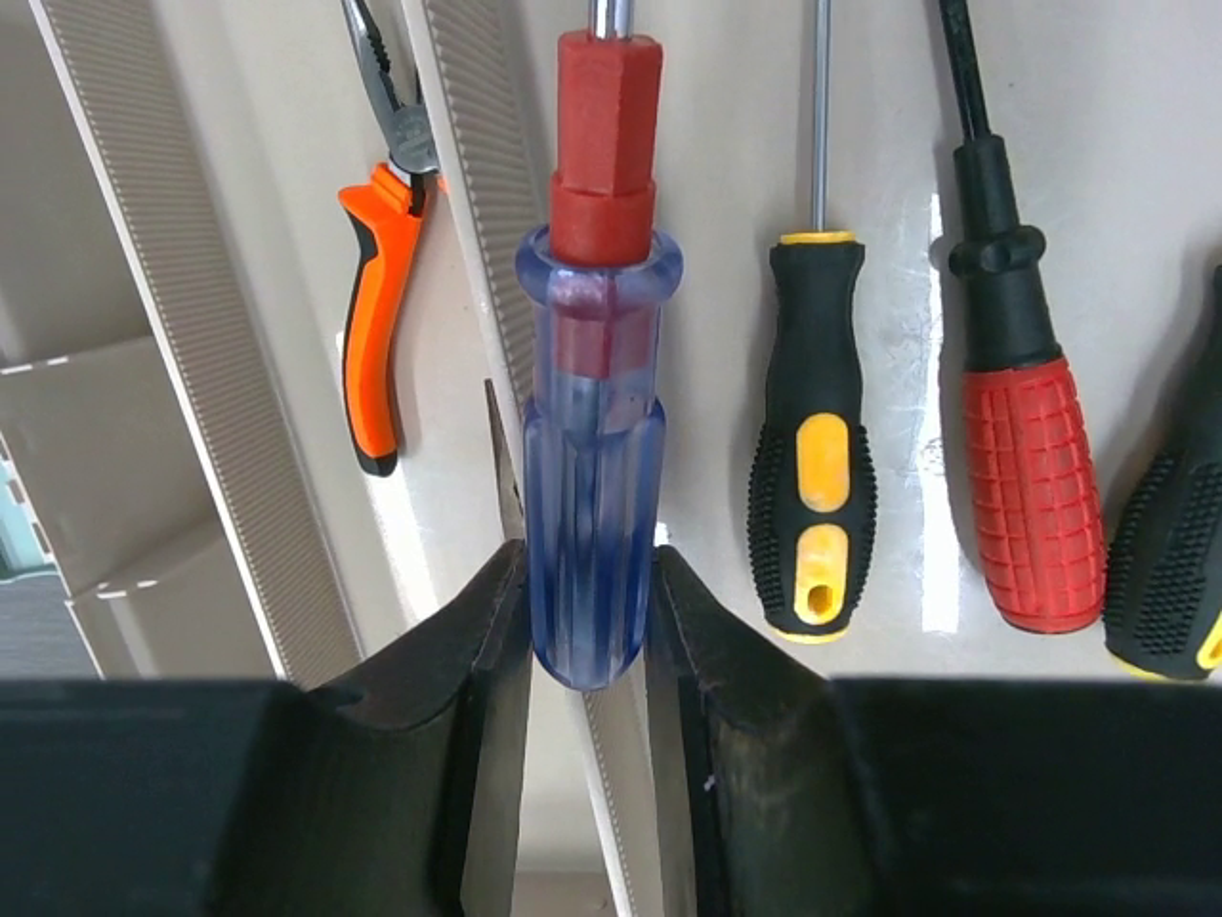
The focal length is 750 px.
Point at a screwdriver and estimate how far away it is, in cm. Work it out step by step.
Pixel: (1028, 449)
Edge pixels: (980, 80), (1052, 633)
Size in the image = sqrt((1052 - 980)^2 + (633 - 80)^2) = 558 px
Physical size ≈ 11.2 cm
Depth = focal length * physical size / size in the image = 750 * 11.2 / 558 = 15.1 cm
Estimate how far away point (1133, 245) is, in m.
0.148
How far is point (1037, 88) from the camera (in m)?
0.143
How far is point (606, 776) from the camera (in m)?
0.167
